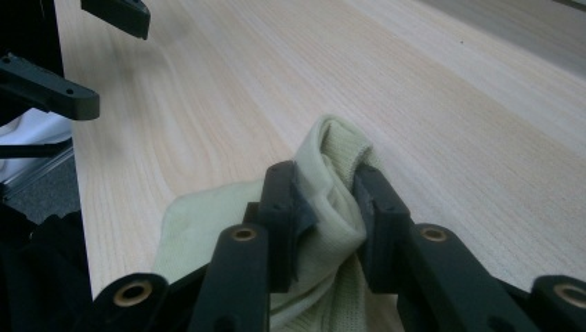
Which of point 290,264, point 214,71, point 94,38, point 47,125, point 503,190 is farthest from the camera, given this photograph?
point 47,125

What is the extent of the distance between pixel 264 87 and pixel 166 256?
10.2 centimetres

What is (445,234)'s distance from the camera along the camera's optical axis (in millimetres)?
67

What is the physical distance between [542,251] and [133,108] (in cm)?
21.4

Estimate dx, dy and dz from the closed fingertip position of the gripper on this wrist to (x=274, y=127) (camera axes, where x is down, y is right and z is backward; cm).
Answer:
(-2.6, -1.8, -3.9)

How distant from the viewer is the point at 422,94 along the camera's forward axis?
0.137 meters

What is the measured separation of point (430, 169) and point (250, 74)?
0.112 m

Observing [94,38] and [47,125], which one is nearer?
[94,38]

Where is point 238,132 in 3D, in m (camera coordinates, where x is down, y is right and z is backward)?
(-0.018, -0.028, -0.157)

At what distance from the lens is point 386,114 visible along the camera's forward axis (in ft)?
0.450

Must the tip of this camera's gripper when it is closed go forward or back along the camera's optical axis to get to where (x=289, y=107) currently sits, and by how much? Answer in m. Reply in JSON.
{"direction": "forward", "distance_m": 0.043}

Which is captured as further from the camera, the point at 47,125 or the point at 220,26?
the point at 47,125

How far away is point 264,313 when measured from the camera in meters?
0.047

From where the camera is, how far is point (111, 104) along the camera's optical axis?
0.653ft

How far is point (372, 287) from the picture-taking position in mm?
73

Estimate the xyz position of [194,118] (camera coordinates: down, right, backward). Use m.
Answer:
(-0.027, -0.056, -0.171)

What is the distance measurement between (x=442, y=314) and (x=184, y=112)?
6.43 inches

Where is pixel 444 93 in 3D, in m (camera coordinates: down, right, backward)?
(-0.032, 0.068, -0.134)

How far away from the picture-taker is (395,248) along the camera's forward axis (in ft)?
0.232

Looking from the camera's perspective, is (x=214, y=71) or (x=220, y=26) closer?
(x=214, y=71)

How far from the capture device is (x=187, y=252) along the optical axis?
0.327 ft

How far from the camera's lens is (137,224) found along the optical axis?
0.146 meters

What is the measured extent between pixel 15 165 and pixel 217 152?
4.687ft

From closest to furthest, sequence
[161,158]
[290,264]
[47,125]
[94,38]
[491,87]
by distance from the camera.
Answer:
[290,264], [491,87], [161,158], [94,38], [47,125]

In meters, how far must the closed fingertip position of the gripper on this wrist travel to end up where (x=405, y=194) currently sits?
0.036

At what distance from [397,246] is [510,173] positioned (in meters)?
0.070

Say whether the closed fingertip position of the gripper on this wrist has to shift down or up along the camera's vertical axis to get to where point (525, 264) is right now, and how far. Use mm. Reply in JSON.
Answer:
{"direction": "down", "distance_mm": 25}
